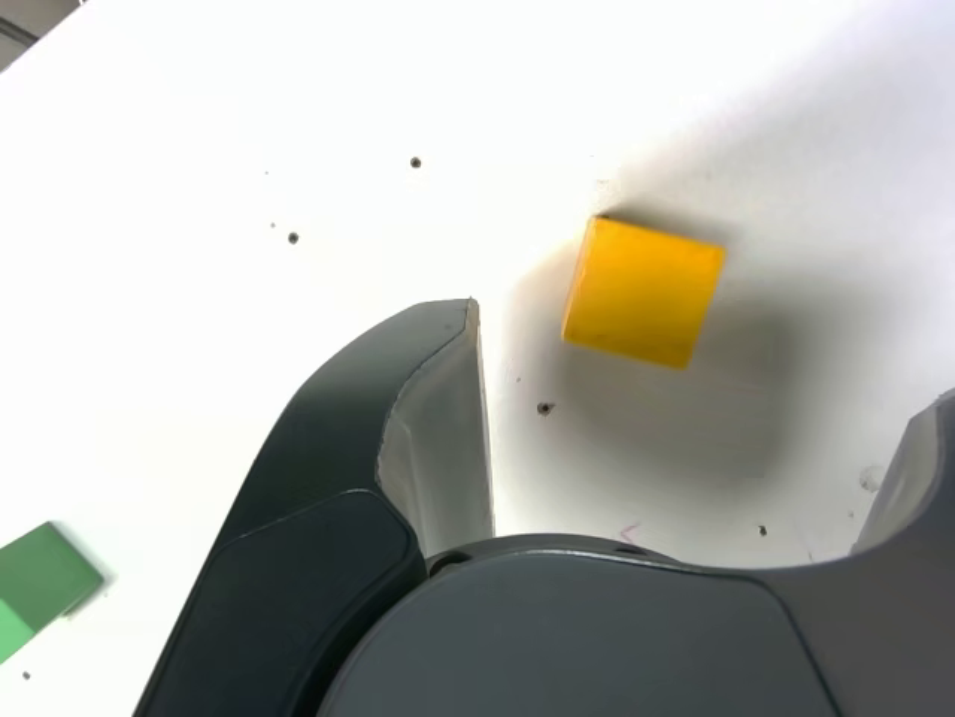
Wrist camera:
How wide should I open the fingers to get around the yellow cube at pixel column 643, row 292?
~4.3 centimeters

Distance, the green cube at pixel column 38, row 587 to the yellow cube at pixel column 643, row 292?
~29.5 centimeters

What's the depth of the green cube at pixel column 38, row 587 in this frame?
~26.6 centimeters

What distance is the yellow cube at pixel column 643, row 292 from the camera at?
~18.5 centimeters

